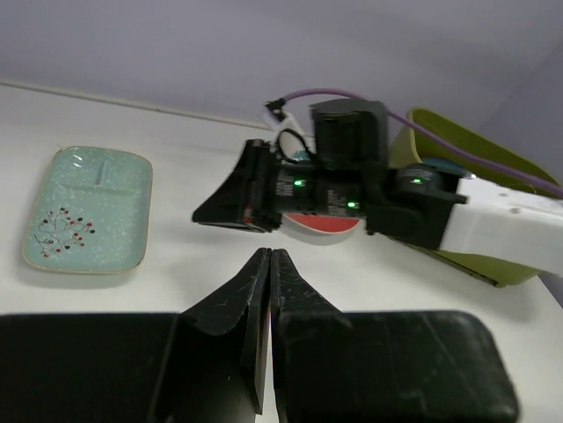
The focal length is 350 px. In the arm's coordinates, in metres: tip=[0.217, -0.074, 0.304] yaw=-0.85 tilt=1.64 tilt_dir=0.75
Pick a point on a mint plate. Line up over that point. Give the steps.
Mint plate: at (88, 210)
Where the gripper would land: (178, 418)
Error right in the picture ≈ -0.169 m
Error up in the picture ≈ 0.231 m
Picture right, in the arm's axes = (cos(yaw), sin(yaw)) = (cos(-0.85), sin(-0.85)) = (0.660, -0.751)
Picture up, in the arm's axes = (-sin(yaw), cos(yaw)) = (0.751, 0.660)
Move = error right × picture right + error up × picture up = -0.169 × (0.660, -0.751) + 0.231 × (0.751, 0.660) = (0.062, 0.279) m
New position = tip + move = (0.217, -0.074) + (0.062, 0.279) = (0.279, 0.205) m
Distance to move = √(0.062² + 0.279²) = 0.286 m
Lined up before the move (within 0.02 m)? 0.286 ≥ 0.02, so no
